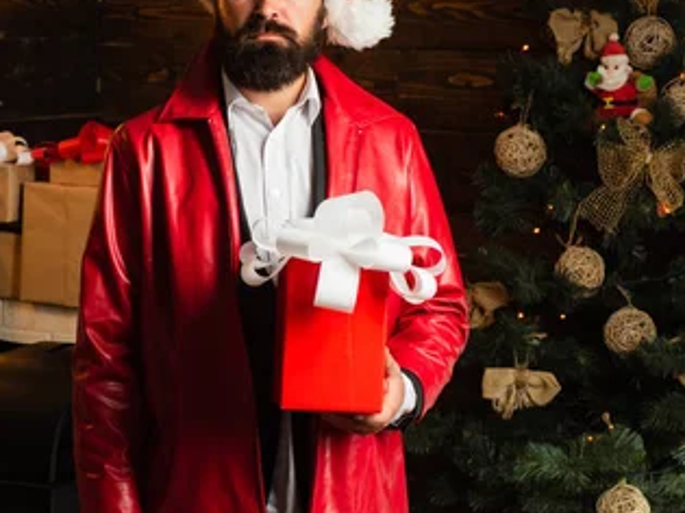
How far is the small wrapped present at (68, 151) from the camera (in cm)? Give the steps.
Endpoints: (31, 150), (107, 150)
Actual span: about 16.8 cm
Span in the image = 107 - 31 = 76 px
Focal length: about 1850 px
Distance = focal length * actual span / span in the image = 1850 * 16.8 / 76 = 408.9 cm
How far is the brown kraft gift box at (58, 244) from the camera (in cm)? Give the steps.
Endpoints: (61, 184), (53, 306)
Actual span: about 26.5 cm
Span in the image = sqrt((61 - 53)^2 + (306 - 184)^2) = 122 px
Distance = focal length * actual span / span in the image = 1850 * 26.5 / 122 = 401.8 cm
